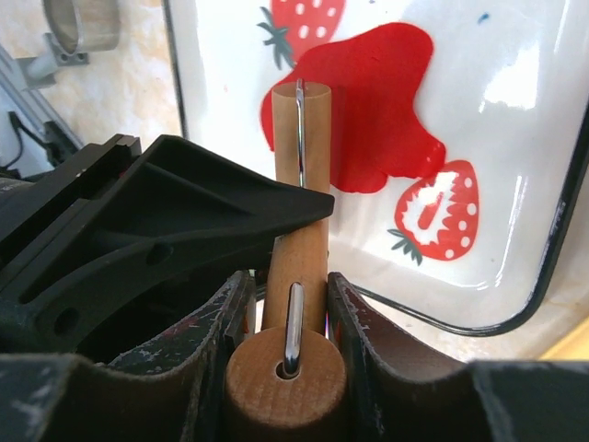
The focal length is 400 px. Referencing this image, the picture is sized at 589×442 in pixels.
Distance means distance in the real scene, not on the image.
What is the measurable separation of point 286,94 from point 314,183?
44 mm

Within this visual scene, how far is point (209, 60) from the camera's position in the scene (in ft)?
0.941

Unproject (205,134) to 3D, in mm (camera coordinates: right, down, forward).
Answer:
(-71, -69, 320)

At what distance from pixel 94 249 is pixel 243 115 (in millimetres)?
181

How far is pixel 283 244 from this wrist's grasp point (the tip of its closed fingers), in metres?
0.018

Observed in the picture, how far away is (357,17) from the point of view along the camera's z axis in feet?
0.671

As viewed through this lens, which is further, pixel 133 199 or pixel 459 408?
pixel 133 199

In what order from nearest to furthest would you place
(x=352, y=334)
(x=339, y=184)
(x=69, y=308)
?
(x=352, y=334) → (x=69, y=308) → (x=339, y=184)

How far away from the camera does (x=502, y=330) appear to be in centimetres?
21.2

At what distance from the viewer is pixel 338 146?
24.1cm

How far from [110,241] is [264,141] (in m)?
0.168

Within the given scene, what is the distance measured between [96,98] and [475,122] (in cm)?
39.4

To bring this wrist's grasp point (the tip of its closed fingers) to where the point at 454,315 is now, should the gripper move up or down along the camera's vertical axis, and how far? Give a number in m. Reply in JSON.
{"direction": "down", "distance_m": 0.034}

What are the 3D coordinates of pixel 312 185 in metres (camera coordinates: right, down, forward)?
(0.009, -0.017, 0.196)

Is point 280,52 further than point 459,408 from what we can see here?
Yes

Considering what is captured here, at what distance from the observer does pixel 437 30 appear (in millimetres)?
182

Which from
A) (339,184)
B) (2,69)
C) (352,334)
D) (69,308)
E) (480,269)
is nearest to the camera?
(352,334)

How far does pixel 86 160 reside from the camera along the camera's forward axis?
0.153 m

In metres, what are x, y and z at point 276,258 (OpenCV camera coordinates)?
(-0.007, 0.014, 0.155)

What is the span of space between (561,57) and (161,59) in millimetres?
285

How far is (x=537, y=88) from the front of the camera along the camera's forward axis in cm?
16.4

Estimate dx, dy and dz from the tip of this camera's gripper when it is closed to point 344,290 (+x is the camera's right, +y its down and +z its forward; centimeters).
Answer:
(1.7, 0.0, -2.6)

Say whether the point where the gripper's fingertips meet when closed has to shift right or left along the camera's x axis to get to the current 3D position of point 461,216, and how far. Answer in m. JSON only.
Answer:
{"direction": "right", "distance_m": 0.089}

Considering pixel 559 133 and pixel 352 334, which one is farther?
pixel 559 133

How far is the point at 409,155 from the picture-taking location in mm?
212

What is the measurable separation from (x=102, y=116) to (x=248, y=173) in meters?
0.332

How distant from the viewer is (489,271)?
207 millimetres
